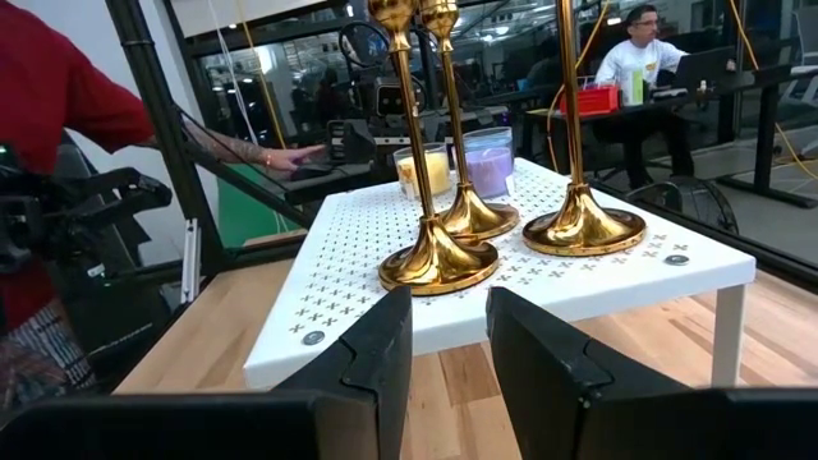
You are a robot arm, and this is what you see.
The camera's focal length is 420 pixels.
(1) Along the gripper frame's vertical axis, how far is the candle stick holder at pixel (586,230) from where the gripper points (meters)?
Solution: Down by 0.021 metres.
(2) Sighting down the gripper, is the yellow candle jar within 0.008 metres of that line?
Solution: No.
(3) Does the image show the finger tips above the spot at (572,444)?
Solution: Yes.
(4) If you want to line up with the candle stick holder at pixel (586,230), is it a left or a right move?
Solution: Right.
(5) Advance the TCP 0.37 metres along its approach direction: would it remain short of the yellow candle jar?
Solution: No.
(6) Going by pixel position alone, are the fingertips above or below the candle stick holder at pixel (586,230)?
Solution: Below.
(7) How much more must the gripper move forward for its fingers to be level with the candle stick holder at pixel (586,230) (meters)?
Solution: 0.111 metres.
